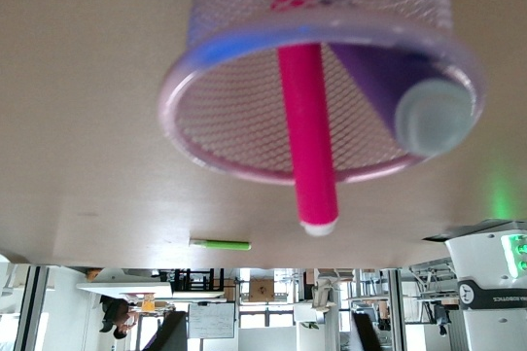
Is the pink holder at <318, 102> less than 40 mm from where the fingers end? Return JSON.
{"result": false}
